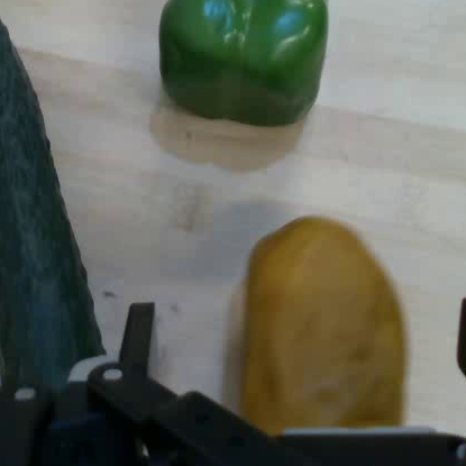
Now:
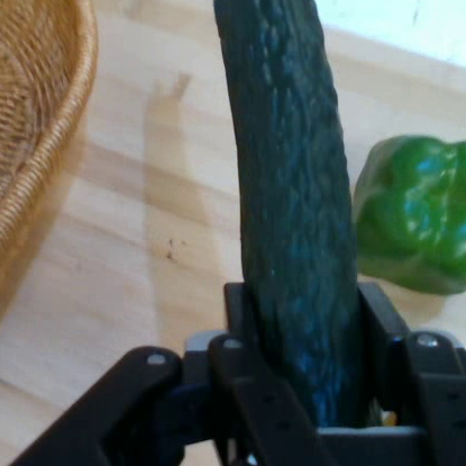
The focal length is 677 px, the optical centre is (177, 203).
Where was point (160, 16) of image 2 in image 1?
out of view
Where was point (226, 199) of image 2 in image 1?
[44, 59]
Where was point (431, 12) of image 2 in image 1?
out of view
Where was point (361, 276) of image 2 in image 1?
[203, 120]
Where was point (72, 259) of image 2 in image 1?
out of view
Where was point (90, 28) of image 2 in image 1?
out of view
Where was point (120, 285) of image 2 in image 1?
out of view
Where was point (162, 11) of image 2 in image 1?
out of view
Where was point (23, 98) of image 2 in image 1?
out of view
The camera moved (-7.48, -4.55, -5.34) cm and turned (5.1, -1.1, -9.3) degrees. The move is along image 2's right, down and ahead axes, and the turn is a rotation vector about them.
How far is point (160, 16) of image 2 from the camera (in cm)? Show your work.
Same point in image 1: out of view, so can't triangulate
Depth ≈ 44.7 cm
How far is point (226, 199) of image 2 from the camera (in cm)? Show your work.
Same point in image 1: (44, 59)
Lens distortion: small
Without the rotation = (44, 59) rotated by (-5.1, 1.1, 9.3) degrees = (79, 103)
Shift in x = 79 - 226 = -147 px
Pixels from centre = 79 - 177 = -98 px
Depth = (focal length × move right - pixels from centre × move ahead) / shift = (677 × (-7.48) - (-98) × (-5.34)) / (-147) = (-5063.96 - 523.32) / (-147) = -5587.28 / (-147) = 38.0 cm
